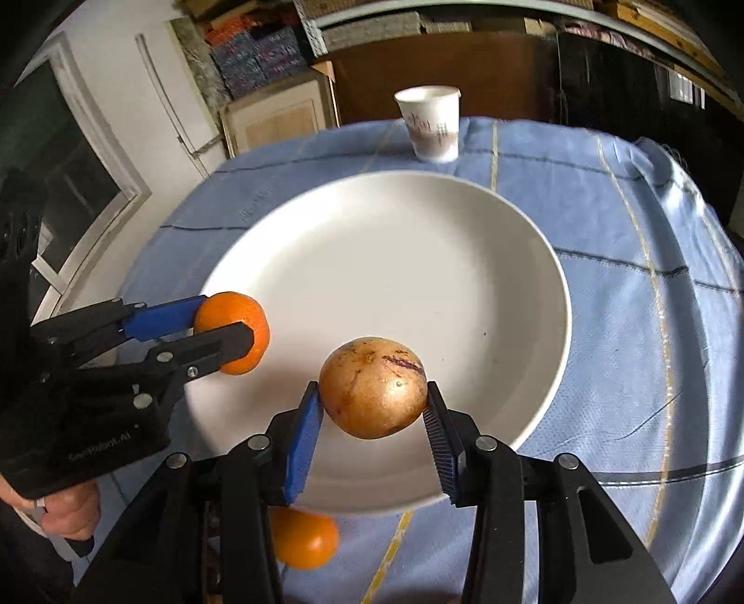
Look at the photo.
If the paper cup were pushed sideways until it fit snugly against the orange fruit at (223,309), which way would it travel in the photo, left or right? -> left
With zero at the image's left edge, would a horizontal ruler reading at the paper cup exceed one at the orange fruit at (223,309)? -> yes
